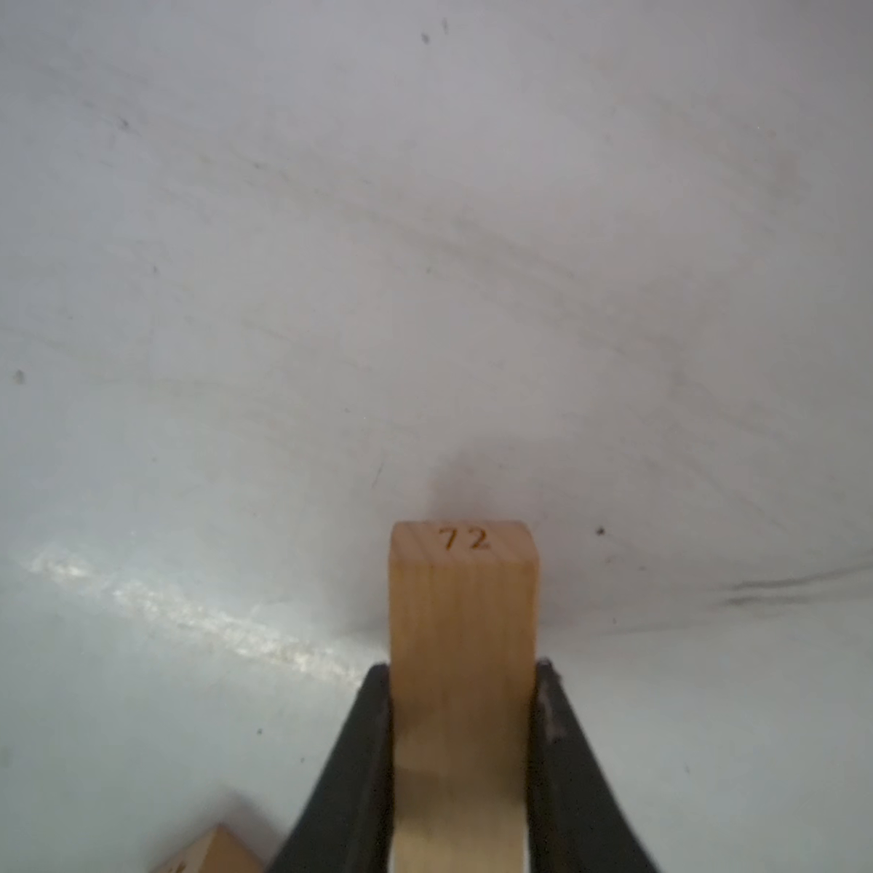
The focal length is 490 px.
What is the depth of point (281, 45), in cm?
8.4
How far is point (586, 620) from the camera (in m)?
0.11
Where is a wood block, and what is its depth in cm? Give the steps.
Location: (466, 568)
Edges: (391, 697), (532, 697)
Size in the image = 532 − 391 = 141 px
Real size ≈ 2.3 cm
Depth = focal length × real size ÷ size in the image = 490 × 2.3 ÷ 141 = 8.0 cm
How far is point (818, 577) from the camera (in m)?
0.11
